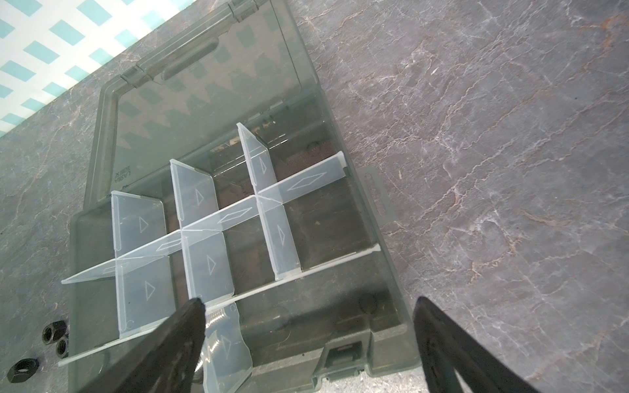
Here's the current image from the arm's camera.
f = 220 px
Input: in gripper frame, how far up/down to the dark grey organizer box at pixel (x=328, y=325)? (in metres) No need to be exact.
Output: 0.10 metres down
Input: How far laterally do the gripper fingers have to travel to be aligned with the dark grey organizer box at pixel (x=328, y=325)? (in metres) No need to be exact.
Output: 0.02 metres to the right
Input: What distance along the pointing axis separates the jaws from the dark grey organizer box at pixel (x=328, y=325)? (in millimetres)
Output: ~57 millimetres
